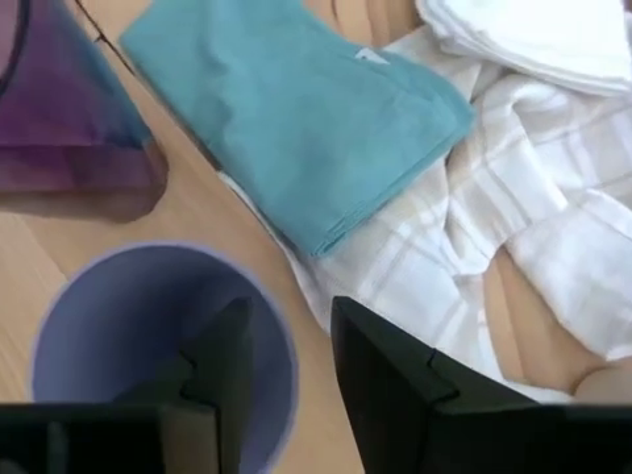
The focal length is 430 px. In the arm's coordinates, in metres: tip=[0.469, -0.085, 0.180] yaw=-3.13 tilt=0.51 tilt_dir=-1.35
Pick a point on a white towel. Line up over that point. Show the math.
White towel: pixel (554, 38)
Spot straight below the gripper: (305, 305)
Gap right in the picture ~ 0.147 m
Gap up in the picture ~ 0.152 m
Picture right, in the arm's axes = (cos(yaw), sin(yaw)) = (cos(-3.13), sin(-3.13)) = (-1.000, -0.012)
Picture up, in the arm's axes = (-sin(yaw), cos(yaw)) = (0.012, -1.000)
Move = gap right * picture right + gap up * picture up = 0.147 * (-1.000, -0.012) + 0.152 * (0.012, -1.000) = (-0.145, -0.154) m
Goal = tip + move = (0.469, -0.085) + (-0.145, -0.154) = (0.324, -0.239) m
Length of the move = sqrt((-0.145)**2 + (-0.154)**2) = 0.212 m
Lined up to begin with (within 0.02 m)? 0.212 >= 0.02, so no
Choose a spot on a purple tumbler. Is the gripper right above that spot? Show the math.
Purple tumbler: pixel (142, 300)
Spot straight below the gripper: (305, 305)
Gap right in the picture ~ -0.060 m
Gap up in the picture ~ 0.003 m
Picture right, in the arm's axes = (cos(yaw), sin(yaw)) = (cos(-3.13), sin(-3.13)) = (-1.000, -0.012)
Picture up, in the arm's axes = (-sin(yaw), cos(yaw)) = (0.012, -1.000)
Move = gap right * picture right + gap up * picture up = -0.060 * (-1.000, -0.012) + 0.003 * (0.012, -1.000) = (0.060, -0.002) m
Goal = tip + move = (0.469, -0.085) + (0.060, -0.002) = (0.529, -0.087) m
Length of the move = sqrt(0.060**2 + (-0.002)**2) = 0.060 m
Lined up (within 0.02 m)? 0.060 >= 0.02, so no
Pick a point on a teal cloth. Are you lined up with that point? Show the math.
Teal cloth: pixel (323, 125)
Spot straight below the gripper: (305, 305)
Gap right in the picture ~ 0.012 m
Gap up in the picture ~ 0.105 m
Picture right, in the arm's axes = (cos(yaw), sin(yaw)) = (cos(-3.13), sin(-3.13)) = (-1.000, -0.012)
Picture up, in the arm's axes = (-sin(yaw), cos(yaw)) = (0.012, -1.000)
Move = gap right * picture right + gap up * picture up = 0.012 * (-1.000, -0.012) + 0.105 * (0.012, -1.000) = (-0.011, -0.105) m
Goal = tip + move = (0.469, -0.085) + (-0.011, -0.105) = (0.458, -0.190) m
Length of the move = sqrt((-0.011)**2 + (-0.105)**2) = 0.106 m
Lined up (within 0.02 m)? 0.106 >= 0.02, so no
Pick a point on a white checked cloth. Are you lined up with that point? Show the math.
White checked cloth: pixel (554, 186)
Spot straight below the gripper: (305, 305)
Gap right in the picture ~ 0.150 m
Gap up in the picture ~ 0.070 m
Picture right, in the arm's axes = (cos(yaw), sin(yaw)) = (cos(-3.13), sin(-3.13)) = (-1.000, -0.012)
Picture up, in the arm's axes = (-sin(yaw), cos(yaw)) = (0.012, -1.000)
Move = gap right * picture right + gap up * picture up = 0.150 * (-1.000, -0.012) + 0.070 * (0.012, -1.000) = (-0.149, -0.072) m
Goal = tip + move = (0.469, -0.085) + (-0.149, -0.072) = (0.320, -0.157) m
Length of the move = sqrt((-0.149)**2 + (-0.072)**2) = 0.165 m
Lined up (within 0.02 m)? 0.165 >= 0.02, so no
